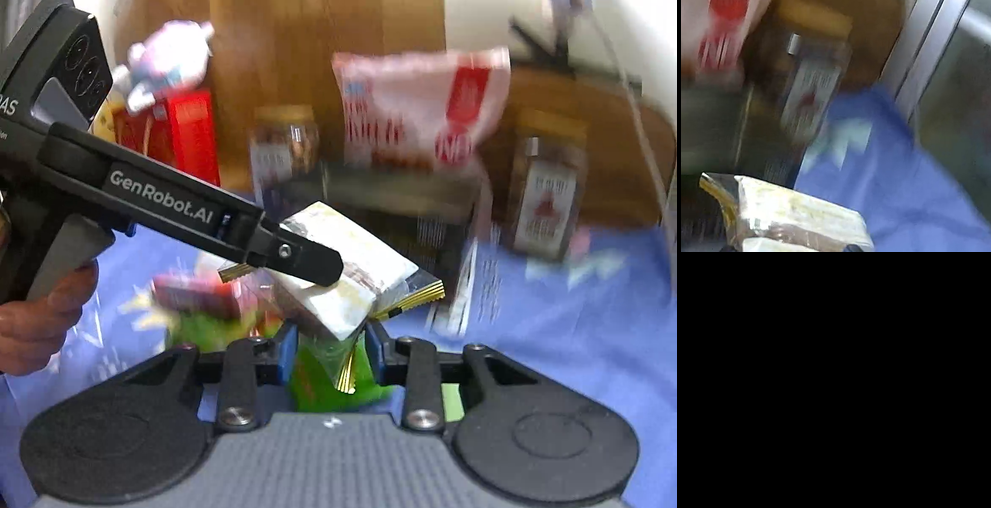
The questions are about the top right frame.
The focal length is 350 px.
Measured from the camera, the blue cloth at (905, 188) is 428mm away.
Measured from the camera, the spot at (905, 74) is 624mm away.
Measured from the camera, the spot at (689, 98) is 285mm away.
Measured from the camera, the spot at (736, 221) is 134mm away.
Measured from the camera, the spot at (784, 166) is 251mm away.
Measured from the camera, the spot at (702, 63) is 311mm away.
